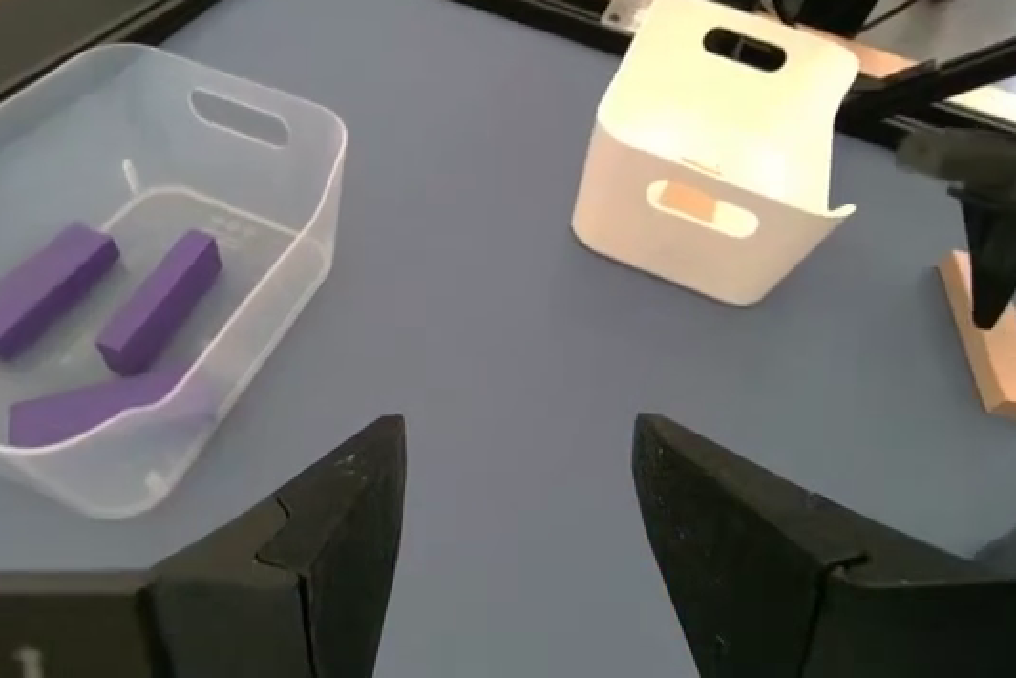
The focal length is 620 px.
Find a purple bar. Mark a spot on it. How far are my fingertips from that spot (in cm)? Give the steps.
Where the fingertips would meet: pixel (519, 448), depth ≈ 11.0 cm
Purple bar: pixel (0, 325), depth ≈ 26.9 cm
Forward = object depth − fingertip depth = 26.9 − 11.0 = 15.9 cm
Right of the fingertips ≈ -21.2 cm
Down from the fingertips ≈ -2.6 cm
Distance = √(forward² + right² + down²) = √(15.9² + (-21.2)² + (-2.6)²) = 26.6 cm
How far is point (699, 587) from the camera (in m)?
0.082
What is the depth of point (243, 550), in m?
0.061
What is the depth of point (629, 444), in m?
0.298
